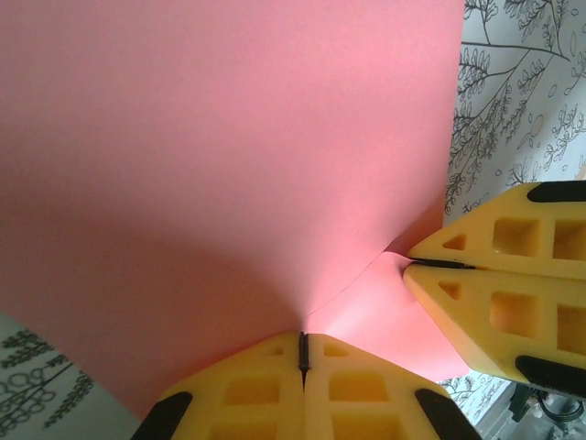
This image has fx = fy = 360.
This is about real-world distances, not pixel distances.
Prompt: I'm wondering how far the point at (391, 145) is from the point at (437, 137).
Response: roughly 0.8 inches

Prompt: Which object, the point at (195, 416) or the point at (391, 145), has more distance to the camera?
Response: The point at (391, 145) is further.

Prompt: What's the depth of the point at (542, 172) in this frame?
Response: 6.4 inches from the camera.

Prompt: How far does the camera sit from the point at (557, 173)?
Response: 7.0 inches or so.

Prompt: I want to know how far the point at (272, 250) is from the camera.
Response: Its depth is about 3.0 inches.

Prompt: Please tell me the depth of the point at (437, 137) as seen from the camera.
Response: Maybe 3.9 inches.

Prompt: Estimate depth: the point at (301, 272).
Response: Close to 3.3 inches.

Prompt: Now find how far the point at (272, 250) is from the point at (301, 272).
Response: My estimate is 0.5 inches.

